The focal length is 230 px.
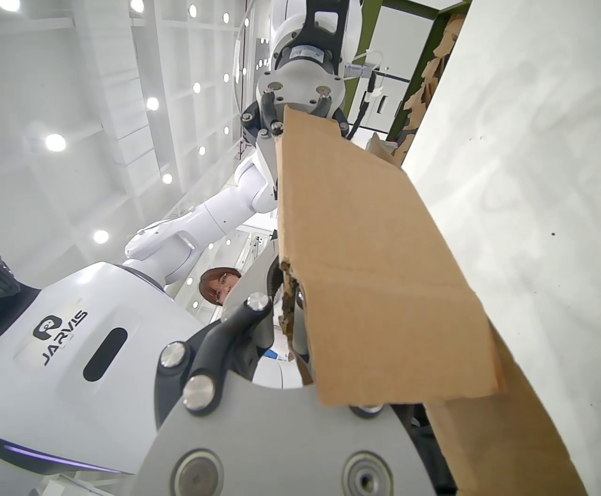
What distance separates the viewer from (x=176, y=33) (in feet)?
12.814

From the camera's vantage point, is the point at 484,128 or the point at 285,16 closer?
the point at 285,16

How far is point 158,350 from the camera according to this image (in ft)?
1.036

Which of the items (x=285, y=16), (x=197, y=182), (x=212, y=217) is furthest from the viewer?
(x=197, y=182)

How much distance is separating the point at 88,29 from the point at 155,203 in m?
2.846

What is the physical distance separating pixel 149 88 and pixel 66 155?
1882 mm

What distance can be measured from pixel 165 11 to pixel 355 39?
5479 millimetres

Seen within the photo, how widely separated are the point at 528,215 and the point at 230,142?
272.37 inches

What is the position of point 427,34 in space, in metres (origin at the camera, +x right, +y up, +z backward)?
(0.506, 0.745, -0.752)

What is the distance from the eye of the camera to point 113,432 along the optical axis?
248mm

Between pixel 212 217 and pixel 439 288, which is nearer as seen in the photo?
pixel 439 288

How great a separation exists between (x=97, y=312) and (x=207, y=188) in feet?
19.370

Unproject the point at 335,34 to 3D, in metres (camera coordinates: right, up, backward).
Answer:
(0.037, 0.171, -0.179)

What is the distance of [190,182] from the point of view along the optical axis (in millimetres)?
5164

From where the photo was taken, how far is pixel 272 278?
0.311 feet

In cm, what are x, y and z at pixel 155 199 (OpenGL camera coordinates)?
(-277.3, 76.2, -448.7)

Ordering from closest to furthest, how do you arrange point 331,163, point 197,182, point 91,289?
point 331,163 → point 91,289 → point 197,182

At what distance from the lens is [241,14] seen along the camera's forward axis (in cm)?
529.2

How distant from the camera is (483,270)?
0.252m

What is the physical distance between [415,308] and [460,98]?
0.441m

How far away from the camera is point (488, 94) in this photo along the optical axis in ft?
0.921

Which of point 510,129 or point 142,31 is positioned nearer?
point 510,129

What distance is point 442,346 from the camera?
0.207 ft
